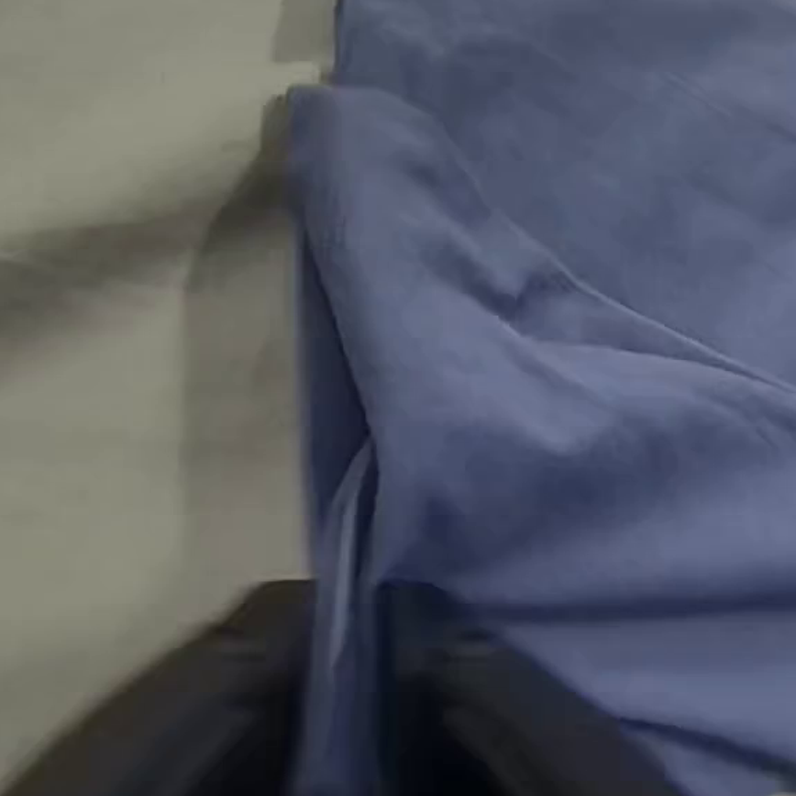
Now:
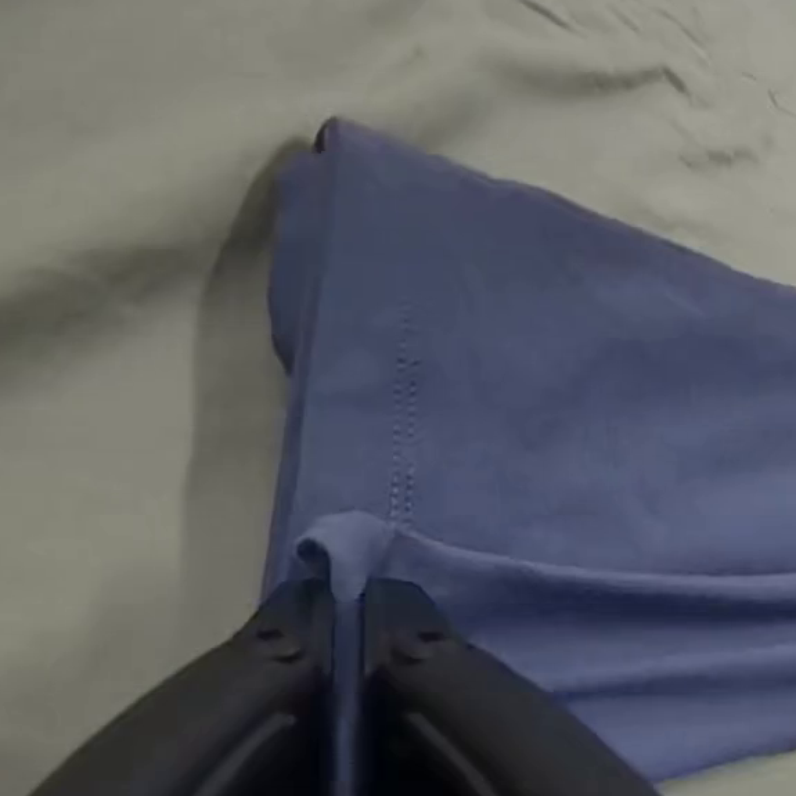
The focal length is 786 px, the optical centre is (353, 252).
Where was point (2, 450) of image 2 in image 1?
out of view
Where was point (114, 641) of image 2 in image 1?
[38, 661]
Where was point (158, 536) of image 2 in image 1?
[96, 551]
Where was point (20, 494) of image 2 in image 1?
out of view
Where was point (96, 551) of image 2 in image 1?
[26, 564]
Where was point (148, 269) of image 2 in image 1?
[115, 251]
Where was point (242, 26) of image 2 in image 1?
out of view
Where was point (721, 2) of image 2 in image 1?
out of view
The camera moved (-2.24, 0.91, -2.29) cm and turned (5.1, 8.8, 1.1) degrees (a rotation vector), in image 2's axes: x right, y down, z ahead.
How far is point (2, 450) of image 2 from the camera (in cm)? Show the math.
In image 1: out of view, so can't triangulate
Depth by eye ≈ 11.6 cm
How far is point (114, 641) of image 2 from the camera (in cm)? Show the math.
In image 1: (38, 661)
Lens distortion: too large to triangulate
Depth by eye ≈ 10.9 cm
